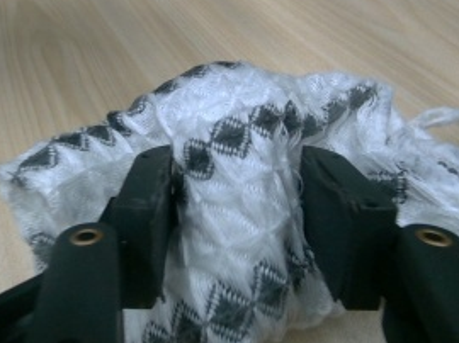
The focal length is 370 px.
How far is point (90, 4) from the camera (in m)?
0.214
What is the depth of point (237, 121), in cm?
8.7
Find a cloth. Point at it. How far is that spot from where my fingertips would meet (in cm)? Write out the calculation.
Where the fingertips would meet: at (232, 172), depth ~ 11.2 cm
Cloth: at (235, 112), depth ~ 8.8 cm
Forward = object depth - fingertip depth = 8.8 - 11.2 = -2.4 cm
Right of the fingertips ~ -0.1 cm
Down from the fingertips ~ -1.6 cm
Total distance = sqrt(forward**2 + right**2 + down**2) = sqrt((-2.4)**2 + (-0.1)**2 + (-1.6)**2) = 2.9 cm
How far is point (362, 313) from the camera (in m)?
0.109
